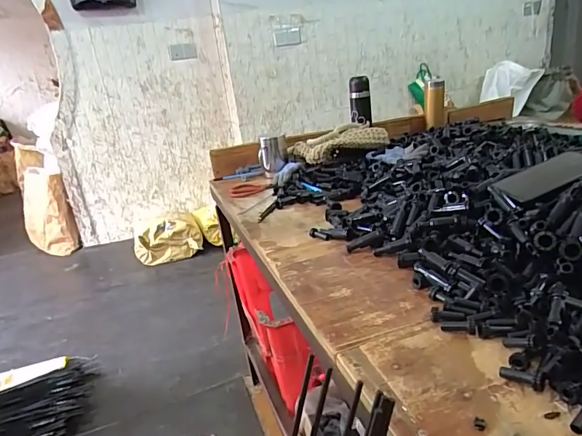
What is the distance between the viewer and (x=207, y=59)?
8.406ft

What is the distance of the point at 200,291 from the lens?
205.3 cm

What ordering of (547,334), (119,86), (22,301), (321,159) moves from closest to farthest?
(547,334)
(321,159)
(22,301)
(119,86)

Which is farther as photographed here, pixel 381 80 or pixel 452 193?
pixel 381 80

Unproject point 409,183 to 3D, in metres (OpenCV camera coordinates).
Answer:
(0.246, -0.072, 0.879)

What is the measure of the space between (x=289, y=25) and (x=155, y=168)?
120.6 cm

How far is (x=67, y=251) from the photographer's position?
2.634 metres

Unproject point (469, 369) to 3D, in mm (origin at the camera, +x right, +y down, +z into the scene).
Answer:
(180, 153, 425)

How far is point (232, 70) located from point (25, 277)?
1.654m

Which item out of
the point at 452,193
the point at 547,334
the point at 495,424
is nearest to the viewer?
the point at 495,424

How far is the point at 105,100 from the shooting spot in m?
2.507

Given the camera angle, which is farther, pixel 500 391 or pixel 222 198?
pixel 222 198

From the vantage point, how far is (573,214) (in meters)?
0.539

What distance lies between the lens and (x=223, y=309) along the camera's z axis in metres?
1.799

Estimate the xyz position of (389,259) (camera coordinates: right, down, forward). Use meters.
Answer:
(0.153, 0.064, 0.656)

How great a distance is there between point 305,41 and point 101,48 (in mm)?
1154

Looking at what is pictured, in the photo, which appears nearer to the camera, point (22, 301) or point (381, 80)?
point (22, 301)

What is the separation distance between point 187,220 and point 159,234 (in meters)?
0.178

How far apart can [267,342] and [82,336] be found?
1.134 m

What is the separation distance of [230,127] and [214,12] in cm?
66.0

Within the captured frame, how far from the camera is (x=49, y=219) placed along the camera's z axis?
2.565 meters

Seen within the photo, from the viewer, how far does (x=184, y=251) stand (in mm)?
2384

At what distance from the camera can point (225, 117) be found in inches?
105.96
